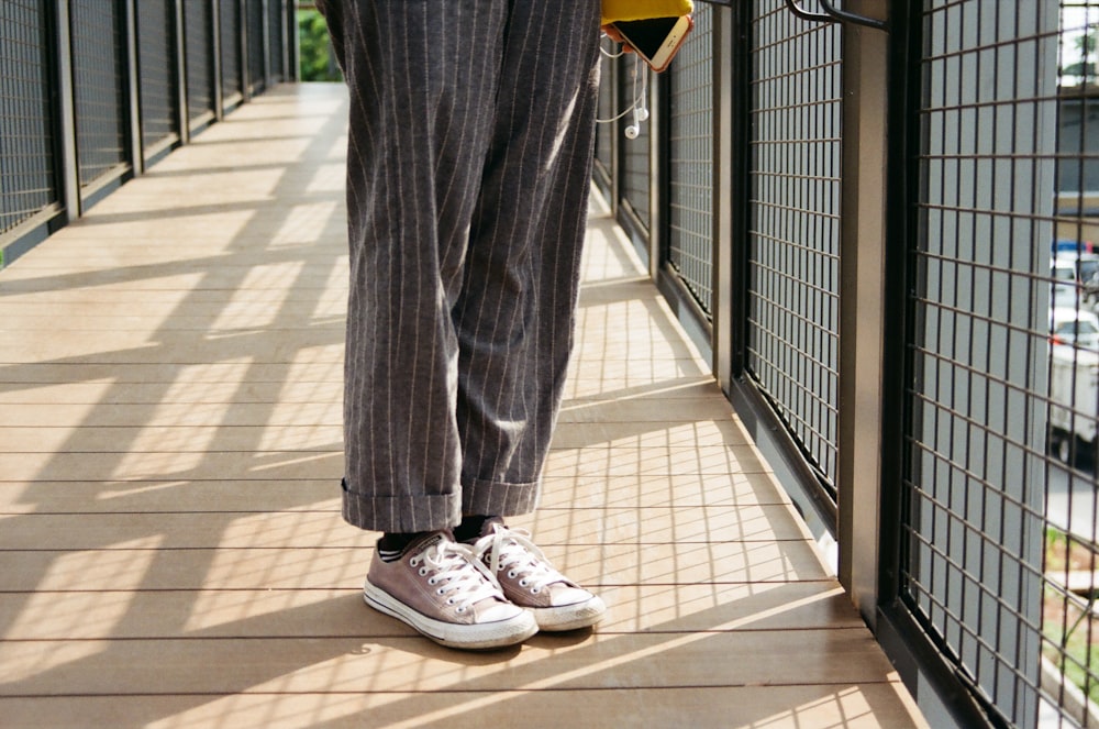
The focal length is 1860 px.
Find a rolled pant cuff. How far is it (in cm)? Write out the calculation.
Position in the image: (401, 511)
Edges: (343, 510), (461, 512)
Span in pixels = √((461 - 343)² + (512 - 510)²) = 118 px
Actual span ≈ 15.5 cm
Distance from the camera = focal length · actual span / span in pixels = 1860 · 15.5 / 118 = 244.3 cm
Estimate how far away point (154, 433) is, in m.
3.369
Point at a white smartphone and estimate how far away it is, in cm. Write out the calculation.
Position in the image: (656, 37)
Edges: (623, 39), (686, 37)
Span in pixels = √((686 - 623)² + (39 - 37)²) = 63 px
Actual span ≈ 8.7 cm
Distance from the camera = focal length · actual span / span in pixels = 1860 · 8.7 / 63 = 256.9 cm
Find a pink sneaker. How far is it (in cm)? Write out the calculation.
Position in the image: (446, 595)
Edges: (372, 562), (534, 632)
Span in pixels = √((534 - 372)² + (632 - 562)²) = 176 px
Actual span ≈ 23.6 cm
Distance from the camera = focal length · actual span / span in pixels = 1860 · 23.6 / 176 = 249.4 cm
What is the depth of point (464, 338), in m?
2.526
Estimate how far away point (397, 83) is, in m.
2.357
